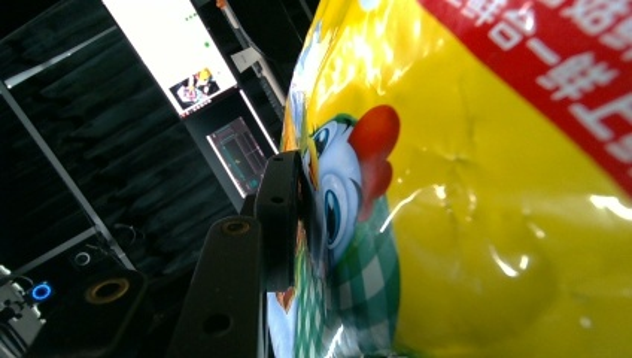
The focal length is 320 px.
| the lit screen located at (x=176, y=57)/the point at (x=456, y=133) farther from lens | The lit screen located at (x=176, y=57) |
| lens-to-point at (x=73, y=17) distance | 198 cm |
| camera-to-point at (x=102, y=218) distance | 209 cm |
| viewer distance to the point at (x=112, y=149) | 207 cm |
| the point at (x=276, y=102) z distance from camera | 152 cm |
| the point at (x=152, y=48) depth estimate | 165 cm |
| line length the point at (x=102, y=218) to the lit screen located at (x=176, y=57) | 119 cm |
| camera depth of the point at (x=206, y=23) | 167 cm |
